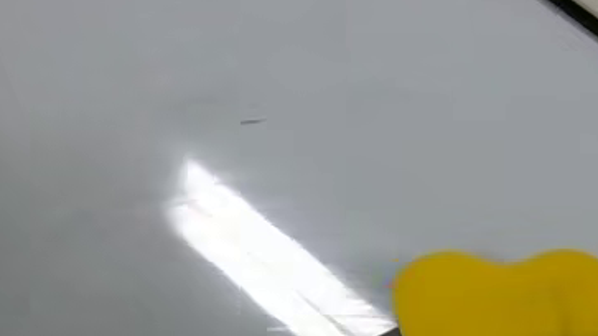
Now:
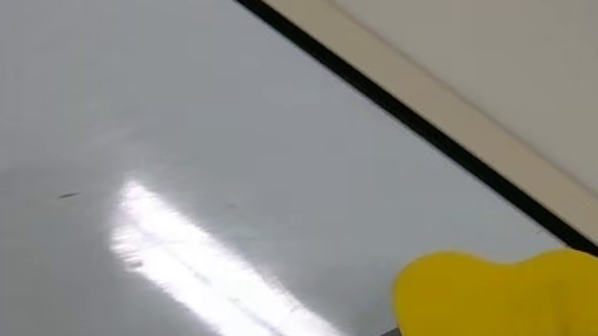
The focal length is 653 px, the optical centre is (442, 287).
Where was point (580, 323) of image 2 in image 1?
moved
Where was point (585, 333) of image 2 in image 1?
moved
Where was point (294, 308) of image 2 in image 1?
hidden
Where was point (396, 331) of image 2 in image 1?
on the gripper
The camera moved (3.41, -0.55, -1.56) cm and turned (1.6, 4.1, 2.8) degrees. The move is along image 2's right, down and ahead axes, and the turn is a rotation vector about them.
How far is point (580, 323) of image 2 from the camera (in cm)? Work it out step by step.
Match in image 1: it moved, so can't triangulate
Depth ≈ 9.1 cm
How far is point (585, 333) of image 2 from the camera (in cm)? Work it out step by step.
Match in image 1: it moved, so can't triangulate
Depth ≈ 9.1 cm
